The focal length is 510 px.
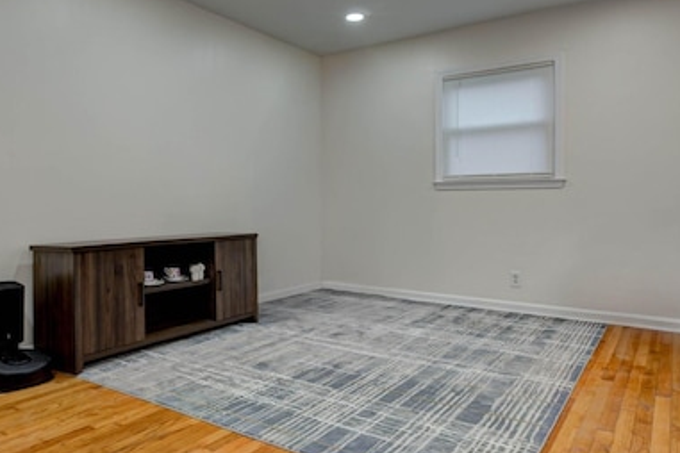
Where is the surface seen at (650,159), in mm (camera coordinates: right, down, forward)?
(2371, -518, 4107)

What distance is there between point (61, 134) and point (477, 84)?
356cm

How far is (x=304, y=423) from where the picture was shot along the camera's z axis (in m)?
2.24

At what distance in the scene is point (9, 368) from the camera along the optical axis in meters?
2.57

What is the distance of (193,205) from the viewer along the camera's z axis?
4.20m

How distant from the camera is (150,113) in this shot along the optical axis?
381cm

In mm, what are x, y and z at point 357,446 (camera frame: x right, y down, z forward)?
(64, 875, 2040)

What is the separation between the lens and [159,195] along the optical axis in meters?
3.91

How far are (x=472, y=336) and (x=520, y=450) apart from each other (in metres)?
1.75

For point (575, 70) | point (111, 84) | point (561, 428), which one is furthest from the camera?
point (575, 70)

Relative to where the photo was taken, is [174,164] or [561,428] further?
[174,164]

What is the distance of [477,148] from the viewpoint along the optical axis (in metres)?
4.84

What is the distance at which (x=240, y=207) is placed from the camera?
184 inches

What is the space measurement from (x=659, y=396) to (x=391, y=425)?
1.42 m

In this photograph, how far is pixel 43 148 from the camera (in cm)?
310

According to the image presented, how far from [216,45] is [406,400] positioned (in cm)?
338

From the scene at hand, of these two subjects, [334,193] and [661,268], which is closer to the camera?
[661,268]

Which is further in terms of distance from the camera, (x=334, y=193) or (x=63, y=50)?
(x=334, y=193)

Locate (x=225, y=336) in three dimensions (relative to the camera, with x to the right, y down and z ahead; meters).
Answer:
(-0.85, 0.80, 3.68)

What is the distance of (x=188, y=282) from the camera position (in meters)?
3.63

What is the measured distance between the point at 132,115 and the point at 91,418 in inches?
89.1

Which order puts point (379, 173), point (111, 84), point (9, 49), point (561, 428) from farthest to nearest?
point (379, 173)
point (111, 84)
point (9, 49)
point (561, 428)

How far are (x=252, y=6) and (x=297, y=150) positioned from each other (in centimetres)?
159
